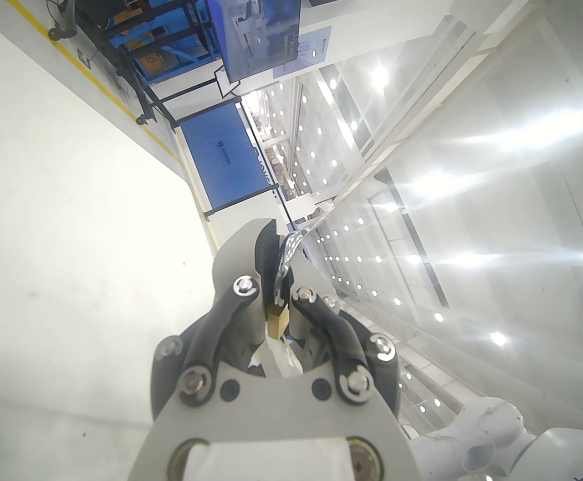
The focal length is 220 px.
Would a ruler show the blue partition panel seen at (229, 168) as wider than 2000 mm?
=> No
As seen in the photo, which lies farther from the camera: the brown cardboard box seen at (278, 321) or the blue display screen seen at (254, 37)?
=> The blue display screen
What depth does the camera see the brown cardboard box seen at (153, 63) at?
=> 2268 mm
